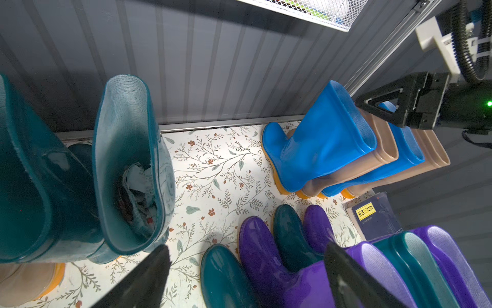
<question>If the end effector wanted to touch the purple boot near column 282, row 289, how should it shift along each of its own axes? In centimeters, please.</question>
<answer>It's 6.1 centimeters right, 22.9 centimeters down and 9.7 centimeters forward in the gripper's frame.</answer>
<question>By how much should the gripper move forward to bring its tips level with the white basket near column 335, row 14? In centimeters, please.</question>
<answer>31.0 centimeters in the pointing direction.</answer>
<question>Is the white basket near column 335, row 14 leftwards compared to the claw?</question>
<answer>nope</answer>
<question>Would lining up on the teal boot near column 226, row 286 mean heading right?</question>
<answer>nope</answer>
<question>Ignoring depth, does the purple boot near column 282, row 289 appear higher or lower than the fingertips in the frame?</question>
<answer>The purple boot near column 282, row 289 is lower in the frame.</answer>
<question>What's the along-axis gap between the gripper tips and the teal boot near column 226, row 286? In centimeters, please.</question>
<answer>11.2 centimeters more.</answer>
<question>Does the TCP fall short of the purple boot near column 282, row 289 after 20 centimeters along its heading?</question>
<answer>nope</answer>
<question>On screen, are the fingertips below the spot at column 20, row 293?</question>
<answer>Nope.</answer>
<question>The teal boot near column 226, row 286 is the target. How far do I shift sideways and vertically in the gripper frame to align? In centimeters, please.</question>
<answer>The sideways and vertical offset from the gripper's axis to the teal boot near column 226, row 286 is 3.5 centimeters left and 24.8 centimeters down.</answer>
